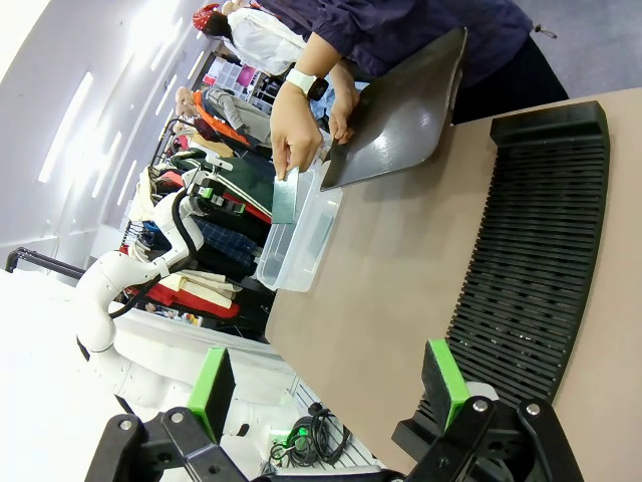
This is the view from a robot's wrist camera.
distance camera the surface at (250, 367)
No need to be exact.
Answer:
Looks like 209 cm.
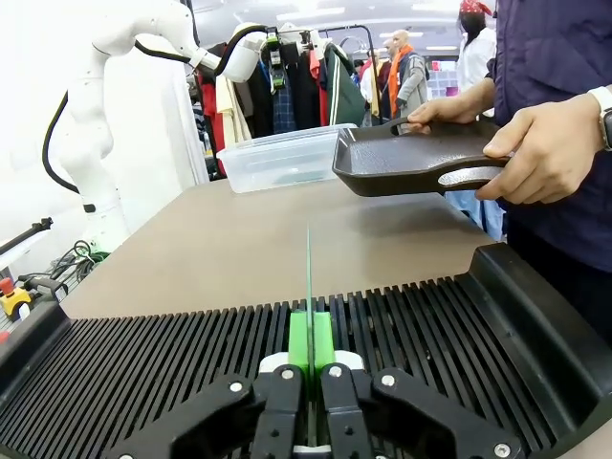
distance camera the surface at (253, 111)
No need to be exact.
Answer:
Looks like 189 cm.
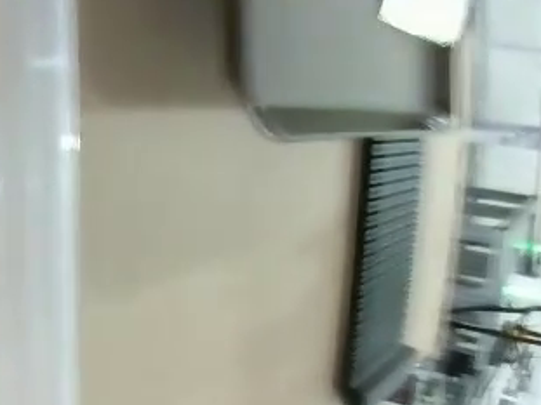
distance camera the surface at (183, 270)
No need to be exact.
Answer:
Looks like 45 cm.
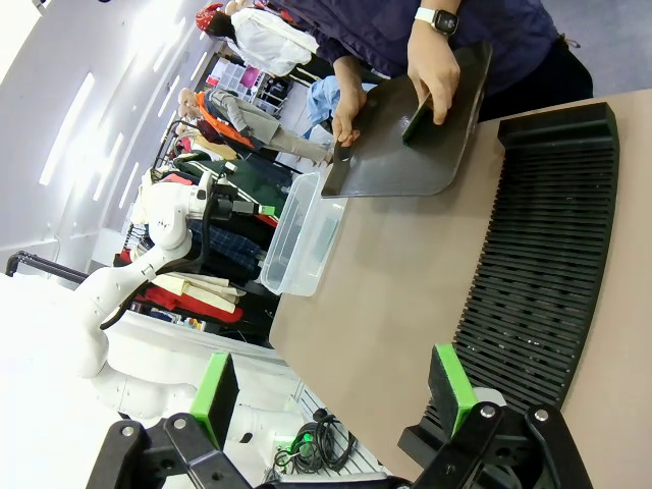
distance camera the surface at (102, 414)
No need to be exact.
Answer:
Looks like 160 cm.
